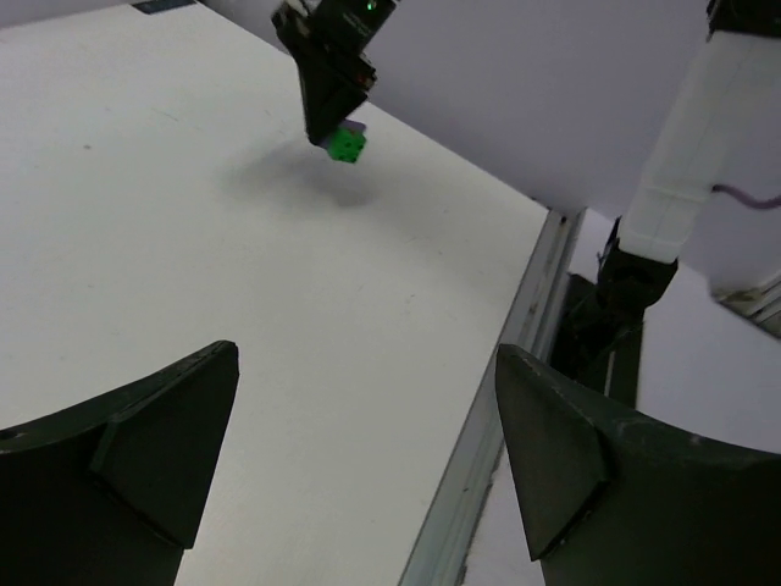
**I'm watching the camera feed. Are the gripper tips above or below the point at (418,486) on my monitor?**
above

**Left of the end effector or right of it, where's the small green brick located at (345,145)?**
left

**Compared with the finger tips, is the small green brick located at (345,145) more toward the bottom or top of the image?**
top

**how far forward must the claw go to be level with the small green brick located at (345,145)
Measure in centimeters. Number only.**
36.9

